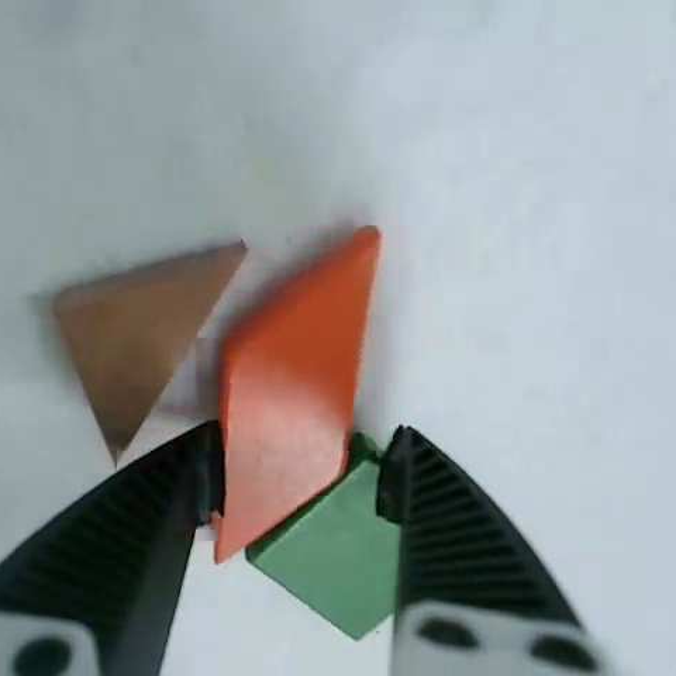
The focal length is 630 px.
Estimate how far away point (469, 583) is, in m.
0.086
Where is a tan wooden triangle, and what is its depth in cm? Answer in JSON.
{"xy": [135, 324], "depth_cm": 11.1}
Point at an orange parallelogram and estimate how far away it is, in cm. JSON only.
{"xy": [297, 372], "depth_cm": 11.2}
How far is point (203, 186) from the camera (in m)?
0.108
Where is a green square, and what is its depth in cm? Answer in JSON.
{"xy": [333, 556], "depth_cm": 12.9}
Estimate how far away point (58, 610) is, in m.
0.082
